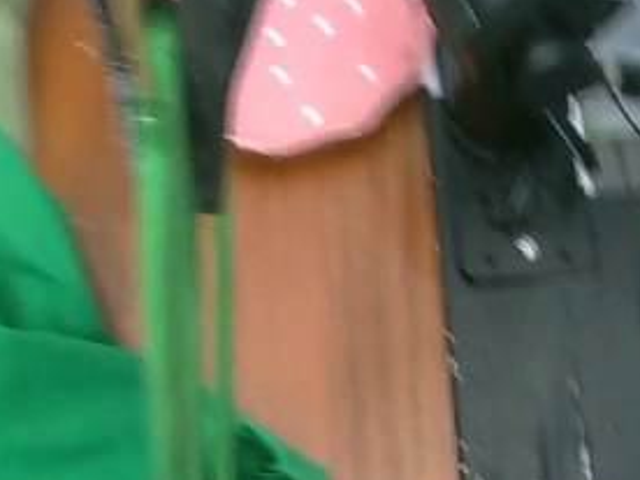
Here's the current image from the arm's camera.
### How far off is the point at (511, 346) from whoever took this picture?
Roughly 19.3 inches

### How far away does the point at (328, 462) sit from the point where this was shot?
Roughly 18.2 inches

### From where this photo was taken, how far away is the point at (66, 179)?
Roughly 21.6 inches

